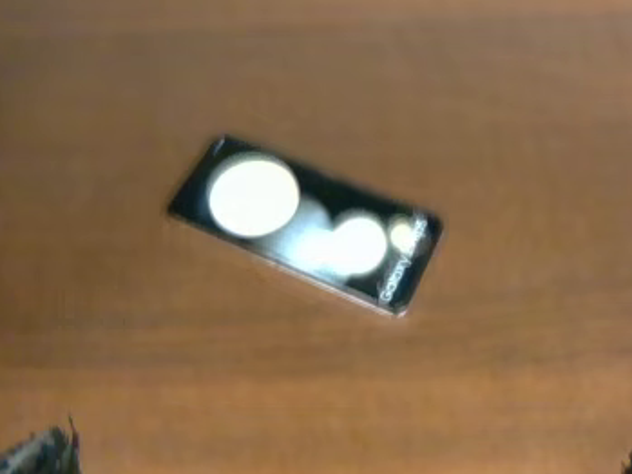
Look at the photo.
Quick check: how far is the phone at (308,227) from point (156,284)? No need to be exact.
roughly 4 in
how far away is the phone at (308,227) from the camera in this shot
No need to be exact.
Roughly 14 in from the viewpoint.
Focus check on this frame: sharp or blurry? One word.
Blurry
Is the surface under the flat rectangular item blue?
No, the surface is brown.
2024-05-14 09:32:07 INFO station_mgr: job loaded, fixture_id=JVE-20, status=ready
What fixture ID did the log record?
JVE-20
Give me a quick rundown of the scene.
A black, glossy rectangular item that looks like a phone lies at an angle on a brown wood-look surface. Bright round reflections cover part of it, and there is light lettering near one end. A bit of something greyish pokes in at the bottom left corner.
